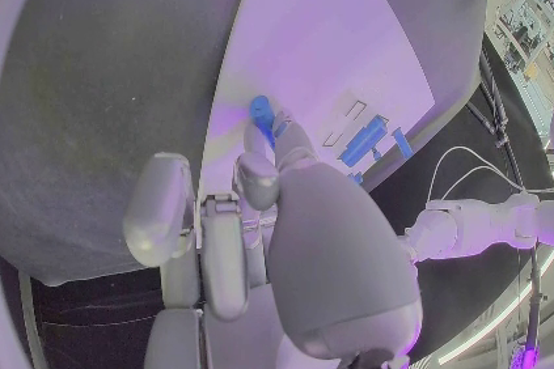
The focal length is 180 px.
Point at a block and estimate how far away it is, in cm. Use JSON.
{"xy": [364, 138], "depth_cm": 18.0}
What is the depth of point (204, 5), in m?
0.061
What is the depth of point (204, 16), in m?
0.065
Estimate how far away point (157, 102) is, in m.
0.083
